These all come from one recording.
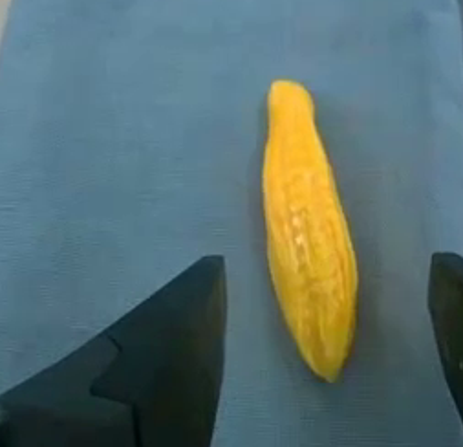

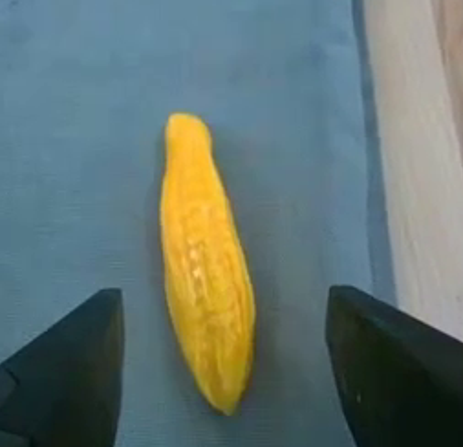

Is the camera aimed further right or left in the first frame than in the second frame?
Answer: left
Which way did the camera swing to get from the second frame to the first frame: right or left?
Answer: left
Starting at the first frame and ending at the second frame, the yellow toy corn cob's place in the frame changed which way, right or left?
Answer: left
